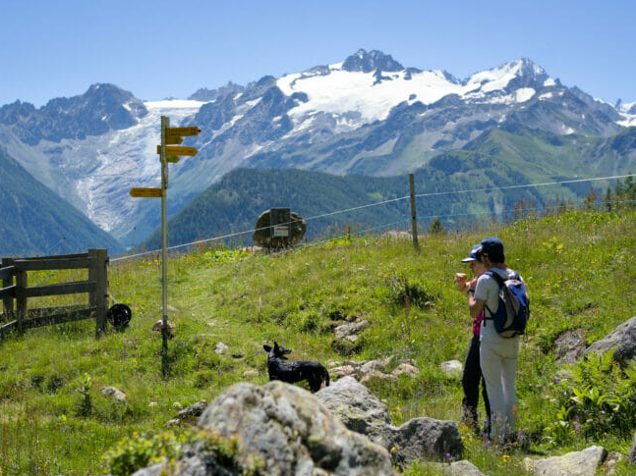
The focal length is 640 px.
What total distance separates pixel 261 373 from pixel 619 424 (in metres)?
6.46

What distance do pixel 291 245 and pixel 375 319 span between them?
10407 millimetres

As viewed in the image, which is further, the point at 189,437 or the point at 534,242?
the point at 534,242

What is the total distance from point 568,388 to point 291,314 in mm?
7925

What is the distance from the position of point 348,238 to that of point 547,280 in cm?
853

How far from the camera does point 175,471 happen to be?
152 inches

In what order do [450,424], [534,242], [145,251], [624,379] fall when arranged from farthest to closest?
[145,251], [534,242], [624,379], [450,424]

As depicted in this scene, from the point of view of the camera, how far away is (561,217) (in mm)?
20364

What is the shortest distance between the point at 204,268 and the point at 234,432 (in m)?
20.4

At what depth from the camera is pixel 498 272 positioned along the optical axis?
8.50 metres

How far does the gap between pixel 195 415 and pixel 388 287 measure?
7135mm

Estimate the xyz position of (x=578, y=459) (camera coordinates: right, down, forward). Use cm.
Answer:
(322, 276, 789)

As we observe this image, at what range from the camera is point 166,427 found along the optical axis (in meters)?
9.71

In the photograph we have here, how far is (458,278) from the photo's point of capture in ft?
28.9

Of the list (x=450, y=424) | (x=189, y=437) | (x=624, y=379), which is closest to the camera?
(x=189, y=437)

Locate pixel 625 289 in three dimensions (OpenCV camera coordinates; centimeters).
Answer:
(631, 106, 1331)

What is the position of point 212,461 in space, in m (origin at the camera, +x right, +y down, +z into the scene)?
(-0.66, 1.40, 3.93)

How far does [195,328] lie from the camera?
1527 cm

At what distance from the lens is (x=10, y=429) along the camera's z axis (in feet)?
32.7

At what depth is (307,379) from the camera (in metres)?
8.58

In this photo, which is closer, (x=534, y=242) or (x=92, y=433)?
(x=92, y=433)

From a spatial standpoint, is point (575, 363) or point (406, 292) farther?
point (406, 292)

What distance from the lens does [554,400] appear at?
9.64 metres
